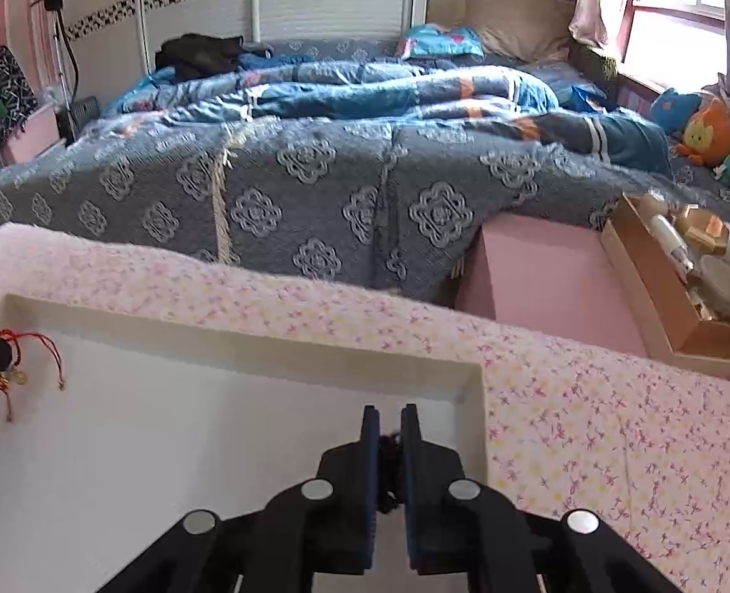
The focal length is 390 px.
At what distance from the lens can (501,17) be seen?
1610mm

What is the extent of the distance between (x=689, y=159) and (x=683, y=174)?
82 mm

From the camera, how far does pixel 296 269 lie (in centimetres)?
61.2

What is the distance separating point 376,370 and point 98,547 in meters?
0.17

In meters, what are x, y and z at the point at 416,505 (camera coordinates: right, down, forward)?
(0.011, 0.045, 0.074)

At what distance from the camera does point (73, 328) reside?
0.655 feet

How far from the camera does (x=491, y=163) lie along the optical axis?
467 millimetres

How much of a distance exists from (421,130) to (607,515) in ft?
1.84

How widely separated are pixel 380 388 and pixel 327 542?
0.12 metres

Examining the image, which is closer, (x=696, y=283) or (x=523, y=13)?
(x=696, y=283)

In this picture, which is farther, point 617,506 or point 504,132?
point 504,132

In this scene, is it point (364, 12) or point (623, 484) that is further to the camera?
point (364, 12)

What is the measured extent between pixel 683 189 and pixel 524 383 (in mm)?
597

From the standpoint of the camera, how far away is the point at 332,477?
83 millimetres

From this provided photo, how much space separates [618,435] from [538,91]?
1.15 meters

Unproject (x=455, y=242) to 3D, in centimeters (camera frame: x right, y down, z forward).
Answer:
(11.6, -7.0, 48.6)

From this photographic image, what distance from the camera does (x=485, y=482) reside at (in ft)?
0.41

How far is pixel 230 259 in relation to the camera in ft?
2.02

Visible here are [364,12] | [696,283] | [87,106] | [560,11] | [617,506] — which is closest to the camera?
[617,506]

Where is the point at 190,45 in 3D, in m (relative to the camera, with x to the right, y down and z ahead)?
(-0.995, -1.417, 1.657)

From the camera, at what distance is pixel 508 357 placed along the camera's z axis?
0.21 m

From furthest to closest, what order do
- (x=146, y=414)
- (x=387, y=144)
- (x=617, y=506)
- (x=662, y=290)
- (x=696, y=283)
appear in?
(x=387, y=144) → (x=662, y=290) → (x=696, y=283) → (x=146, y=414) → (x=617, y=506)

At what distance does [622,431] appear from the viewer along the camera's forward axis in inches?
6.60
